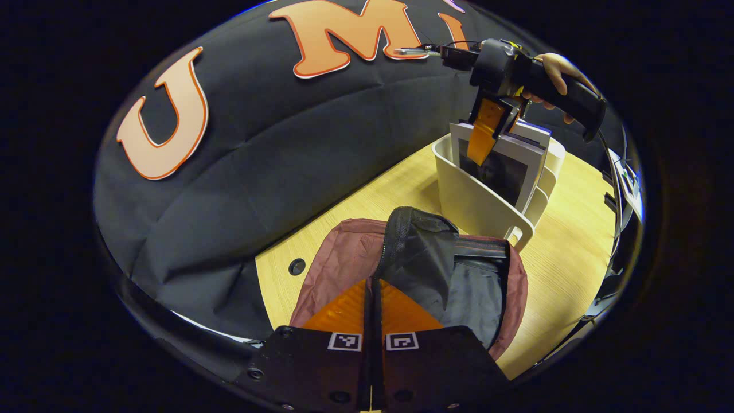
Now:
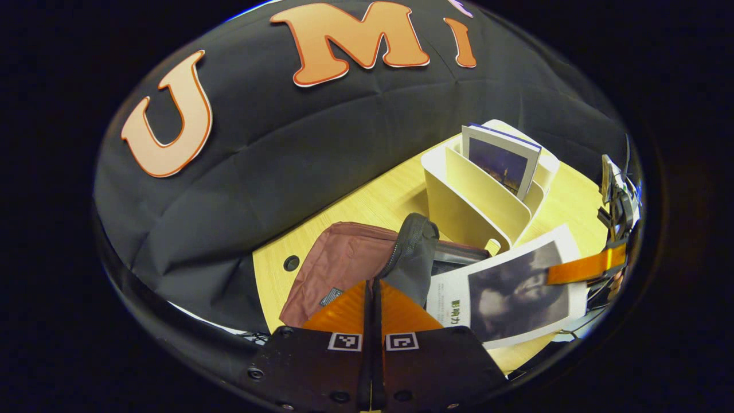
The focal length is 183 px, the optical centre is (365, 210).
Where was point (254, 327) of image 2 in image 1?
[261, 334]
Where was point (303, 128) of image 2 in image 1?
[304, 122]
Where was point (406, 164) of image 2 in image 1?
[411, 158]
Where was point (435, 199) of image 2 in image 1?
[448, 190]
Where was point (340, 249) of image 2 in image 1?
[351, 249]
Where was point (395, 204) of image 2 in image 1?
[404, 199]
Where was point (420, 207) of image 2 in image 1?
[430, 200]
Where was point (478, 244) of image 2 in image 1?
[496, 234]
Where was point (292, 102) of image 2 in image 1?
[292, 95]
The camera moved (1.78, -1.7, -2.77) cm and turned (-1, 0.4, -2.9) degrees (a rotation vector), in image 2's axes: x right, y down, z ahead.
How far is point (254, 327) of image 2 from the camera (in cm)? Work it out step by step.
Same point in image 1: (261, 334)
Lens distortion: too large to triangulate
Depth ≈ 46.4 cm
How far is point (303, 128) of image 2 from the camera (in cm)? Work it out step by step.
Same point in image 1: (304, 122)
Lens distortion: too large to triangulate
Depth ≈ 35.1 cm
